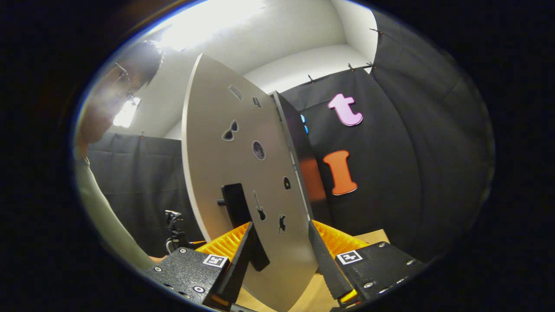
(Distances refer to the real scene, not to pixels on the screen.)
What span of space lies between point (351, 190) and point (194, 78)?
2.500 ft

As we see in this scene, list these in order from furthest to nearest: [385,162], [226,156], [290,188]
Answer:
[385,162]
[290,188]
[226,156]

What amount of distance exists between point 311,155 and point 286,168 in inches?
8.62

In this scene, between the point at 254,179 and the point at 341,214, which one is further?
the point at 341,214

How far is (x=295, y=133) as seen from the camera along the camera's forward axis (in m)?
0.430

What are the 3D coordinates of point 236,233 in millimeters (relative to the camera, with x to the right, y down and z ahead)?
(-40, 82, 112)

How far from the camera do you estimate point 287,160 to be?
35.0cm

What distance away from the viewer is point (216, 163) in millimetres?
160

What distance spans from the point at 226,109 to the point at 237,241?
0.212 metres

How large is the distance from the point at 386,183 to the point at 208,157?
76.5 centimetres

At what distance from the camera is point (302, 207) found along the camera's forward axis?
1.094ft

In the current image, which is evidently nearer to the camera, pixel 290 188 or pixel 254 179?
pixel 254 179

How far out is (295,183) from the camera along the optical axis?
34.2cm

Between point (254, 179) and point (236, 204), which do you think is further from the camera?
point (254, 179)

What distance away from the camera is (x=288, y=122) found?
0.399m

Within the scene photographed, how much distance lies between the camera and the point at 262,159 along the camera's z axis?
0.252 meters

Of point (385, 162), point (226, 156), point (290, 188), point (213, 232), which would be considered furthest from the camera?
point (385, 162)

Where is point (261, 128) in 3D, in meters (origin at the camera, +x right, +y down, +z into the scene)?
(-0.037, -0.077, 0.290)

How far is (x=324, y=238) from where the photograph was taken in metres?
0.099

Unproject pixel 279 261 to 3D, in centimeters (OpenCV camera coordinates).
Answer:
(0.2, 19.8, 17.8)

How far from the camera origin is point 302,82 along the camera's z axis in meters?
0.817

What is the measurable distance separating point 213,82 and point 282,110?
24.1 centimetres

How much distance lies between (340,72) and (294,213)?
0.946 m
